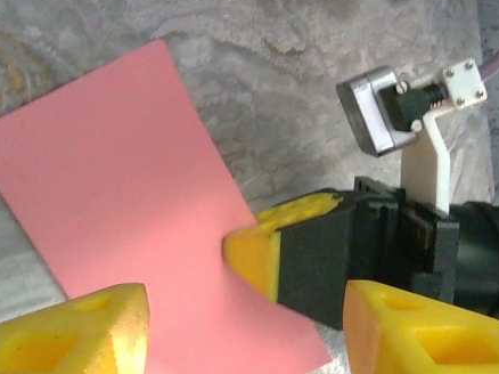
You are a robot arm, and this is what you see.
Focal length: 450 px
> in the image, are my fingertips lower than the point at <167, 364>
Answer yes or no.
No.
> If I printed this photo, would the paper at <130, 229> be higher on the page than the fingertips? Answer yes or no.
Yes.
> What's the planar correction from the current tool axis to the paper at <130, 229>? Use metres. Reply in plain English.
Shift 0.052 m to the left and 0.056 m down.
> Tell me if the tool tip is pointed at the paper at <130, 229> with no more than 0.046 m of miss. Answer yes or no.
No
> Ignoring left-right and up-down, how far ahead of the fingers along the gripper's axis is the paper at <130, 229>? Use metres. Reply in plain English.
0.099 m more.
